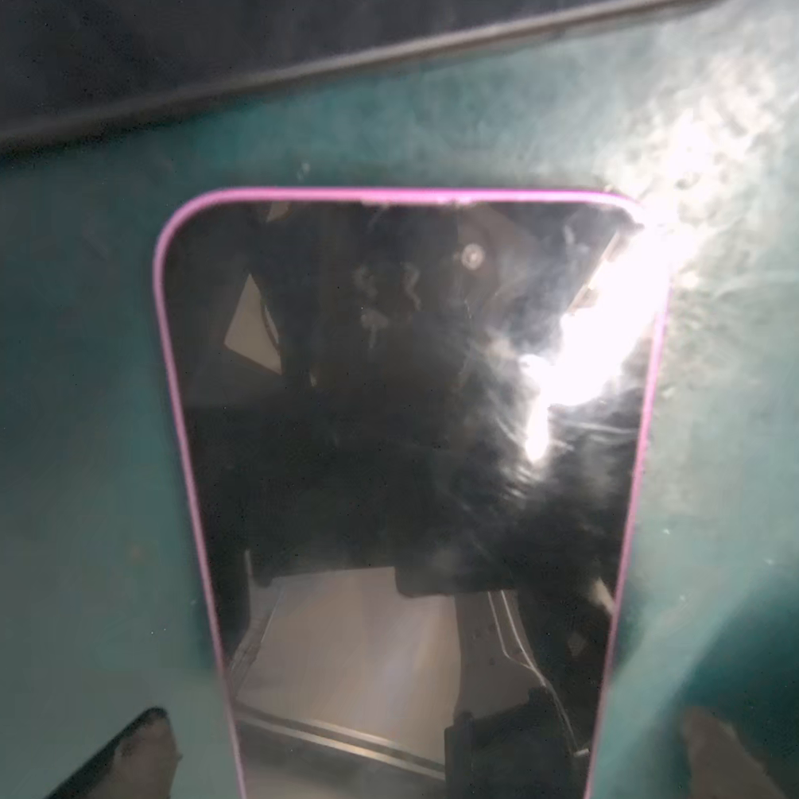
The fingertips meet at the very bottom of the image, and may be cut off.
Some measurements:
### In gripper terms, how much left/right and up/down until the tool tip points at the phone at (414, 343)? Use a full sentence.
To aim the arm at the phone at (414, 343), jog it 0.1 centimeters left and 6.4 centimeters up.

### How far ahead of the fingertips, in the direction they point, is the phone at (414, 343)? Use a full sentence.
Along the gripper's pointing direction, the phone at (414, 343) lies ahead of the fingertips by 1.7 centimeters.

